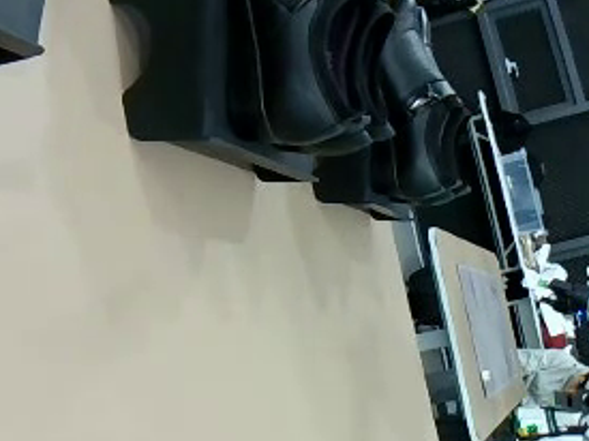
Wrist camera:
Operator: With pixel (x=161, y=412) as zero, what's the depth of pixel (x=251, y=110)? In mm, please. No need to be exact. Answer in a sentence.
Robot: Subtracting the depth of pixel (x=161, y=412) from that of pixel (x=251, y=110) gives 80mm.
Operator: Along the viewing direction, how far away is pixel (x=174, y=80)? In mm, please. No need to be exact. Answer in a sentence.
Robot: Measured from the camera, pixel (x=174, y=80) is 566mm away.
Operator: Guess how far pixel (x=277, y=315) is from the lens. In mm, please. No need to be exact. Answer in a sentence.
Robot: From the viewpoint of this photo, pixel (x=277, y=315) is 742mm away.
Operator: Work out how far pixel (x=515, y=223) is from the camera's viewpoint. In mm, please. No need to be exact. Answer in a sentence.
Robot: Along the camera's viewing axis, pixel (x=515, y=223) is 4698mm out.
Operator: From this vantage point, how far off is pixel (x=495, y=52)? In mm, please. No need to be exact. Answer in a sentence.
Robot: The estimated depth of pixel (x=495, y=52) from the camera is 5185mm.
